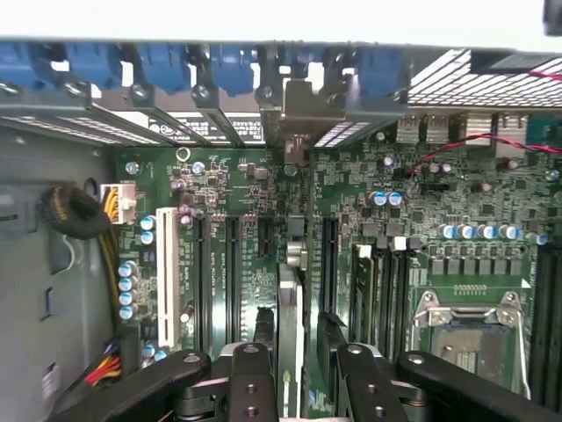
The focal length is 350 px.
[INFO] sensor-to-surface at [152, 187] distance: 21.9 cm
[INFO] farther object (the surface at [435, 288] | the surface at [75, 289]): the surface at [435, 288]
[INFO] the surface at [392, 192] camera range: 21.5 cm
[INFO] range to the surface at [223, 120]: 13.4 cm
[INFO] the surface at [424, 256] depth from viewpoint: 22.6 cm
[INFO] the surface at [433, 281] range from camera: 22.7 cm
